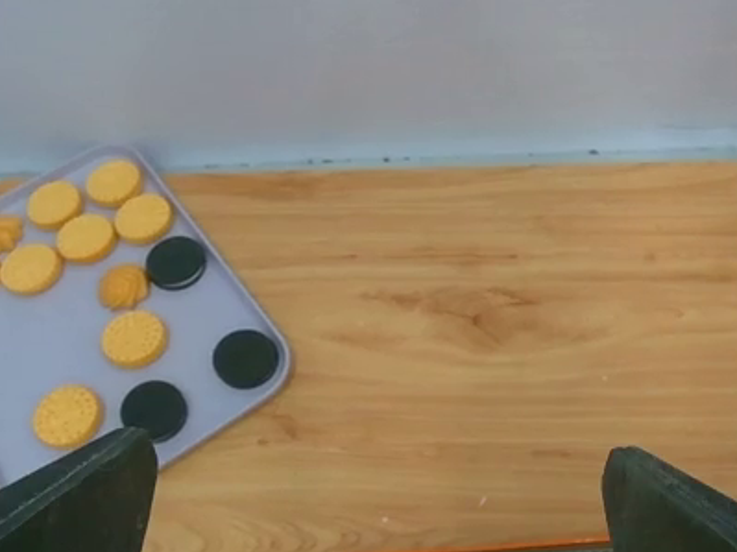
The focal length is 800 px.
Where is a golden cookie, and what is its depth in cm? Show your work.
Location: (65, 420)
Edges: (32, 416), (100, 416)
Size in the image = 100 - 32 = 68 px
Real size ≈ 5.0 cm
Distance = focal length × real size / size in the image = 800 × 5.0 / 68 = 58.8 cm
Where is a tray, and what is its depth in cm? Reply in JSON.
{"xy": [17, 342], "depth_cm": 61.0}
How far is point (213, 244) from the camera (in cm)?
64.7
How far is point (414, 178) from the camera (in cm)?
66.5
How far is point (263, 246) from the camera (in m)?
0.64
